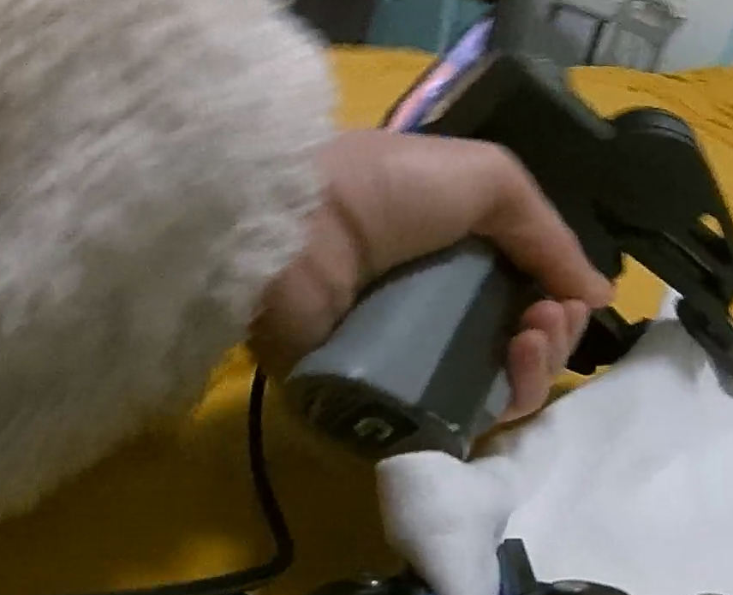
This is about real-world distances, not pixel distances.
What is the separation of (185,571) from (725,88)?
1642 mm

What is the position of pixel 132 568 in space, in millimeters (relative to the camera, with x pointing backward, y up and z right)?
(-175, -79, -75)

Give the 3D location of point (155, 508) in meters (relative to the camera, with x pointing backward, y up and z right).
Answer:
(-0.196, -0.066, -0.071)

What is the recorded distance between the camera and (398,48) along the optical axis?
1.364m

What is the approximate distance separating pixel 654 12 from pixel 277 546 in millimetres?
2026

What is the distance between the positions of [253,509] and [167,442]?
0.042 meters

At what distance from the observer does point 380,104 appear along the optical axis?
615 millimetres

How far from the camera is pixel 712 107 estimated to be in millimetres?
1303

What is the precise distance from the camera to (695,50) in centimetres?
187.4

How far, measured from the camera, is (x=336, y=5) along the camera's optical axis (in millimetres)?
2826

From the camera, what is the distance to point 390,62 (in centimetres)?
78.7

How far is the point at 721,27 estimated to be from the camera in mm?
1793

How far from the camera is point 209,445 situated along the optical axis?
22.3 cm

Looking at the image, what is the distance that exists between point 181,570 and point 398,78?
641mm

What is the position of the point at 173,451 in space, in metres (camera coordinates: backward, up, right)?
(-0.217, -0.052, -0.070)

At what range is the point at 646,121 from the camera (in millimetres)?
177
